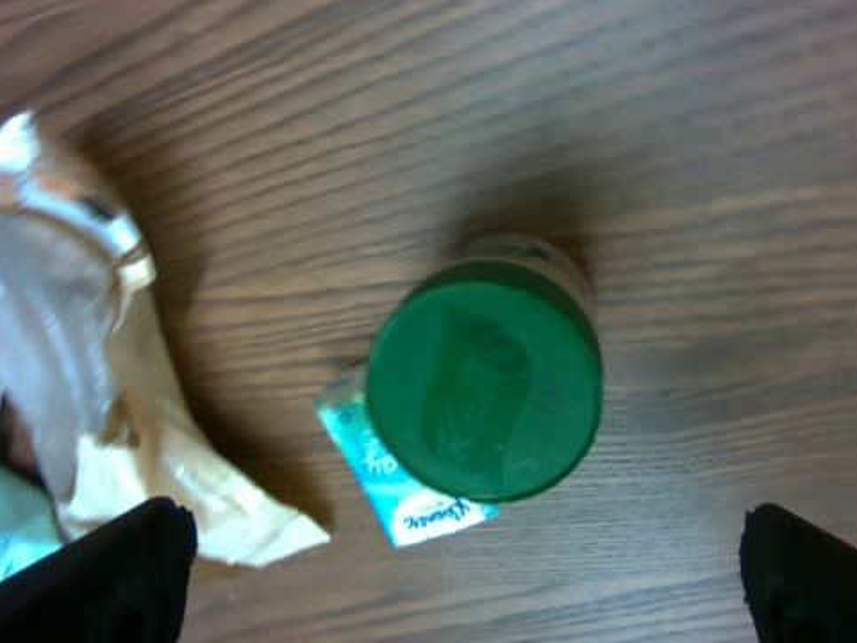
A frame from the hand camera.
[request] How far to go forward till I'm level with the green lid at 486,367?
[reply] 63 mm
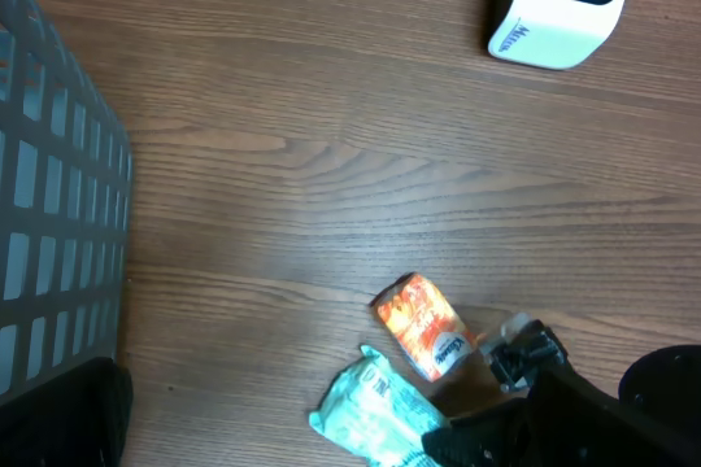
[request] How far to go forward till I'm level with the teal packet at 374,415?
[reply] 166 mm
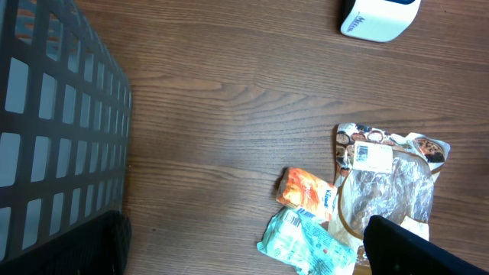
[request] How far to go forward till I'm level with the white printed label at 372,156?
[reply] 225 mm
